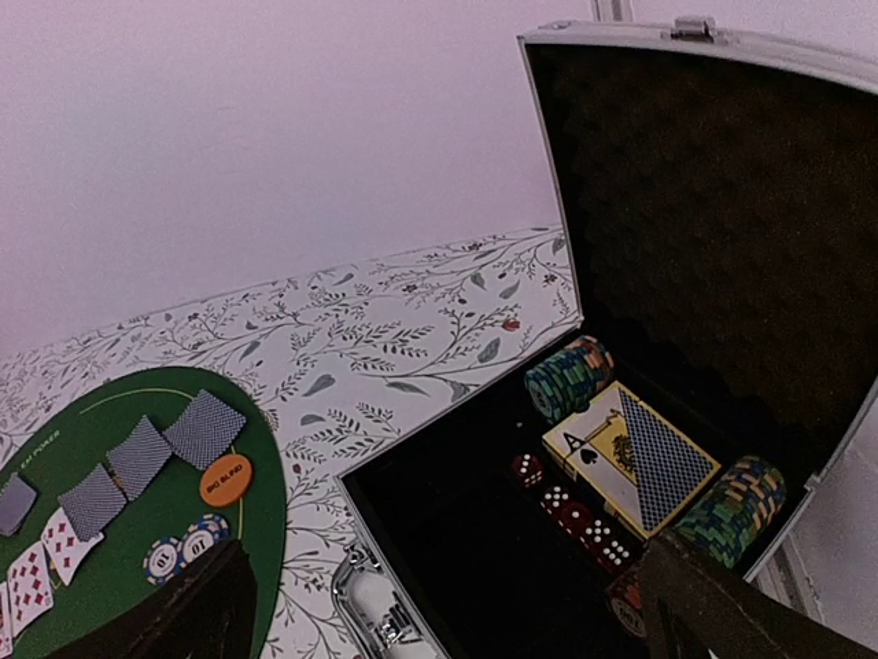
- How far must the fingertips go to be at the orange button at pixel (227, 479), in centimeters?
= 29.3
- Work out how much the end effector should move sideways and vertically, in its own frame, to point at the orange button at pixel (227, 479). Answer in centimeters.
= 16.7 left, 15.8 down
